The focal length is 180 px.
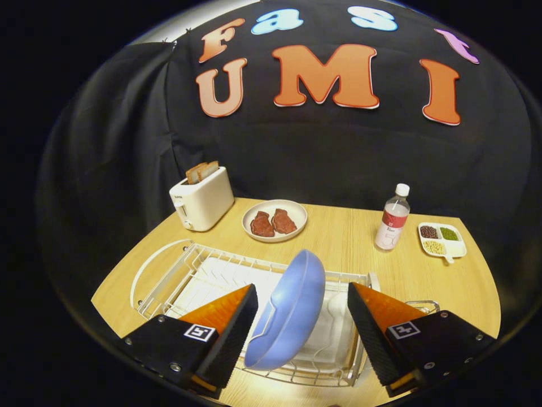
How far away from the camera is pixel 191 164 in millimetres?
935

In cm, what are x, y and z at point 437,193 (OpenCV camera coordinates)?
(61.1, -5.2, 48.0)

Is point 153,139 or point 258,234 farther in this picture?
point 153,139

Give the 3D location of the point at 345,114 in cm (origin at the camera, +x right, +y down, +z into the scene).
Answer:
(23.3, -34.4, 51.1)

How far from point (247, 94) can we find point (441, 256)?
0.907 meters

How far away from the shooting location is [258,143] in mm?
712

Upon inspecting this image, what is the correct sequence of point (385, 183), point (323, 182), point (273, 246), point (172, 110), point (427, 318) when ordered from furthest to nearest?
point (172, 110)
point (323, 182)
point (385, 183)
point (273, 246)
point (427, 318)

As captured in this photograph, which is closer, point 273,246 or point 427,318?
point 427,318

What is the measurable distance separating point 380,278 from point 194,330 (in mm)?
399

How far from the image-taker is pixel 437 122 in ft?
1.190

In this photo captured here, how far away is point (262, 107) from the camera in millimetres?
619

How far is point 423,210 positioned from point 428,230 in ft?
0.638

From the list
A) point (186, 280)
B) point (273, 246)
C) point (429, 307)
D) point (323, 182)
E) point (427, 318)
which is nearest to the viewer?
point (427, 318)

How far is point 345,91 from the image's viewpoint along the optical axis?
465 mm

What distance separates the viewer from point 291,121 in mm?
605

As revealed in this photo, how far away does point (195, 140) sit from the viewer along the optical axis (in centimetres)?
84.2

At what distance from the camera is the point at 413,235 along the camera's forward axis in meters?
0.416

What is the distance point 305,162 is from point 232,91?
467 mm

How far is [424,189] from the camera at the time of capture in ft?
1.647

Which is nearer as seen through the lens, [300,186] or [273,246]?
[273,246]

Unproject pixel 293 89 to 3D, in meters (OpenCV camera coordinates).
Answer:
(0.060, -0.465, 0.533)

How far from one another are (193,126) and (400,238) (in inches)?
39.97

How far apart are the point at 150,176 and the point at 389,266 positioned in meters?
1.138
